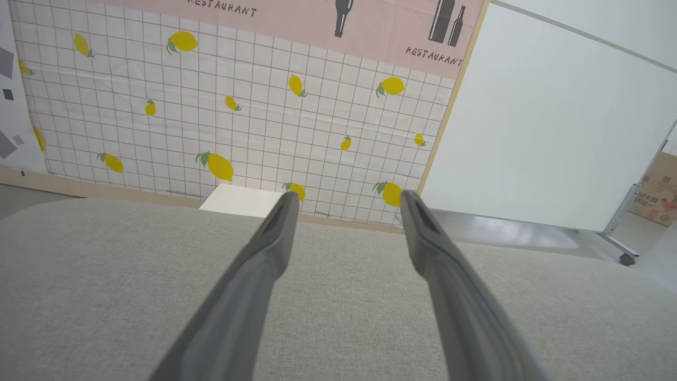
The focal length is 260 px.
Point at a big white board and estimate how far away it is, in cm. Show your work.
Position in the image: (565, 110)
Opposite edges: (525, 220), (591, 39)
Size in the image = √((591 - 525)² + (220 - 39)²) = 193 px
Actual size ≈ 77.6 cm
Depth = focal length · actual size / size in the image = 260 · 77.6 / 193 = 104.5 cm
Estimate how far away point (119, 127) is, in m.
0.779
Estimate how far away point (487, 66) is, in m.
0.901
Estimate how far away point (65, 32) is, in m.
0.656
